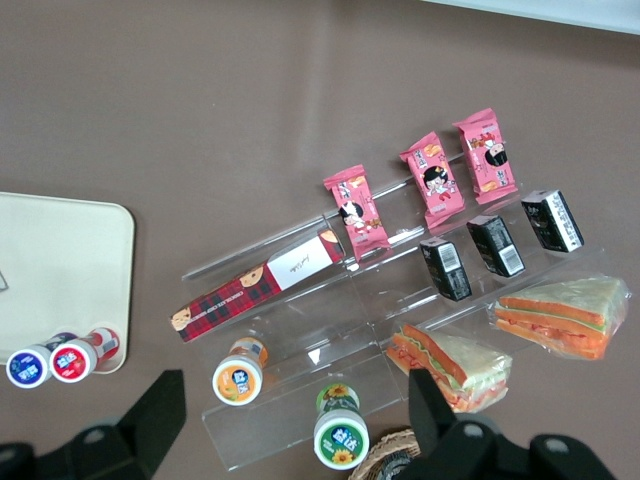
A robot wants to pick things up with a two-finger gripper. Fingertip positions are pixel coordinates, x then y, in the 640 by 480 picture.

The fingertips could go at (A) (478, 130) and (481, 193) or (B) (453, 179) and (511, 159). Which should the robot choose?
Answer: B

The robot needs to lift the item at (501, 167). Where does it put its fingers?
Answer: [[451, 171], [506, 147]]

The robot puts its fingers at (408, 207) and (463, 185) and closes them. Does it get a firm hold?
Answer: Yes

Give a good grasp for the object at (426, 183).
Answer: [[398, 187], [459, 176]]

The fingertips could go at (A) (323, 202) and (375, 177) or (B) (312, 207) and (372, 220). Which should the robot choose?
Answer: A

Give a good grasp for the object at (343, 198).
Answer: [[325, 201], [385, 216]]

